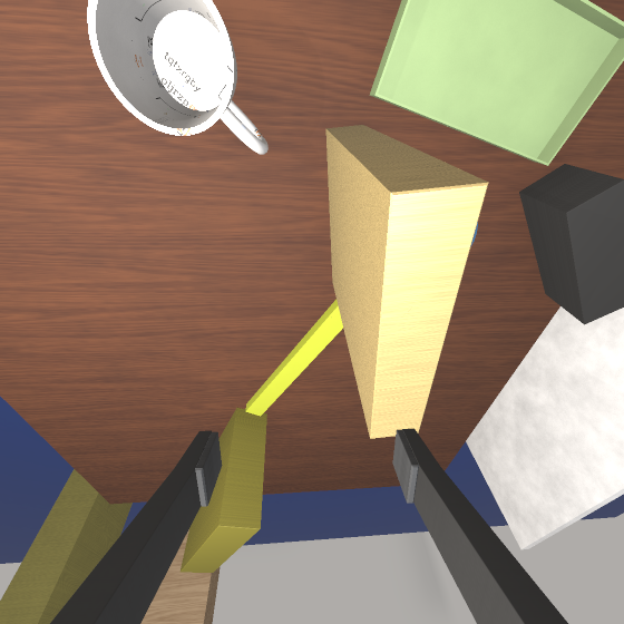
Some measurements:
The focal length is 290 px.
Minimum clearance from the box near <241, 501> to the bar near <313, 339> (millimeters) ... 12
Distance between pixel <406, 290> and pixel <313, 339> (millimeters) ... 300
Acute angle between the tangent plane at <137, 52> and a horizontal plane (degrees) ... 83
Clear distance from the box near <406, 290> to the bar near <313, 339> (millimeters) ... 20
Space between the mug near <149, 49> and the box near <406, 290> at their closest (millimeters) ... 55
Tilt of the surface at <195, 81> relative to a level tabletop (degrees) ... 0
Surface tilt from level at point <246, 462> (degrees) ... 90
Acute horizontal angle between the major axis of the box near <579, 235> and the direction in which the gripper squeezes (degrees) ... 53
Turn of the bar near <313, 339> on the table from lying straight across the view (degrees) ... 56
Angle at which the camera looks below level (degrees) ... 52
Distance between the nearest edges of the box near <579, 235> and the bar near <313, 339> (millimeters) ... 224
